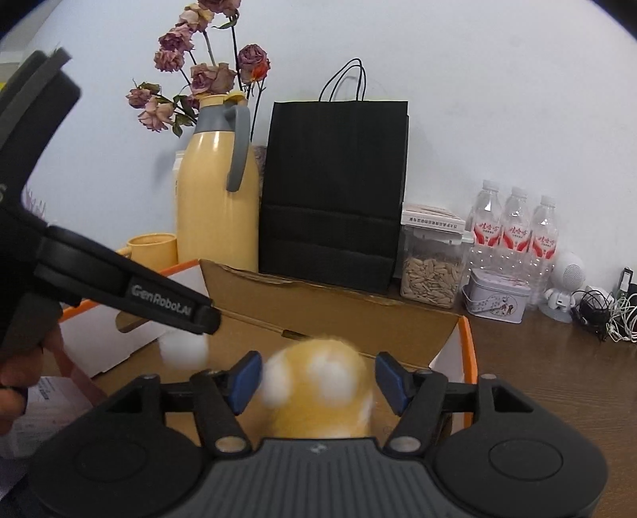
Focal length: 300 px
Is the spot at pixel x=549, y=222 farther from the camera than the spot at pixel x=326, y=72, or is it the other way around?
The more distant is the spot at pixel x=326, y=72.
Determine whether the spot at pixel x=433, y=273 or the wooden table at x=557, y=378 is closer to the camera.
The wooden table at x=557, y=378, by the look of it.
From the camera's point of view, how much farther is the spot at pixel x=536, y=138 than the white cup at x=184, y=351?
Estimated 0.119 m.
